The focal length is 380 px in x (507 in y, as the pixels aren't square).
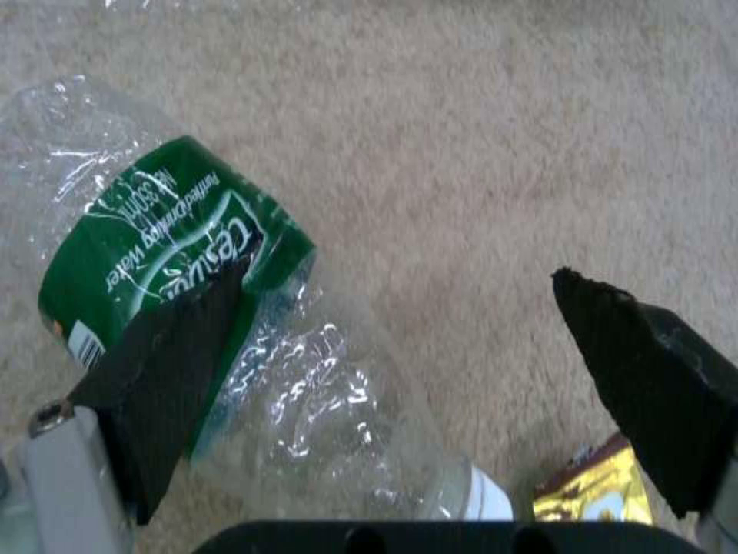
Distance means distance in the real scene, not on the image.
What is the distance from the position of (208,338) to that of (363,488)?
0.072 metres

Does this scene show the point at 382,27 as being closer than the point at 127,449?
No

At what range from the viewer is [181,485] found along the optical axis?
0.129 metres

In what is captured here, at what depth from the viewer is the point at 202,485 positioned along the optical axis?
130mm

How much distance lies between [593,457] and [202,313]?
0.152m

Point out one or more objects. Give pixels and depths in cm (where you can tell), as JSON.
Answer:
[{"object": "clear plastic bottle", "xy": [307, 385]}, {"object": "yellow snack wrapper", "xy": [592, 492], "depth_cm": 14.6}]

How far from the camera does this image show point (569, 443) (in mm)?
171

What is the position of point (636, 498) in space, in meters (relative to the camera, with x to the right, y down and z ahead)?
(0.109, 0.067, 0.151)

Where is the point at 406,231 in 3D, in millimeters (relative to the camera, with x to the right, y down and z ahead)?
(18, -17, 175)

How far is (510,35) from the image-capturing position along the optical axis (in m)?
0.227

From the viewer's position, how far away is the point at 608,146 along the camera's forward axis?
0.750ft

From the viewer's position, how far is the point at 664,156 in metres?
0.242

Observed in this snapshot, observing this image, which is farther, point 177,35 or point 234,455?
point 177,35

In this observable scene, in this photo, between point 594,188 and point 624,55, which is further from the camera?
point 624,55

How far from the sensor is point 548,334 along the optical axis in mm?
182

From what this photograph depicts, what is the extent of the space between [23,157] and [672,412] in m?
0.203

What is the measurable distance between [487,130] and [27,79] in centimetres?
21.1

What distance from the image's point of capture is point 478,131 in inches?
7.94
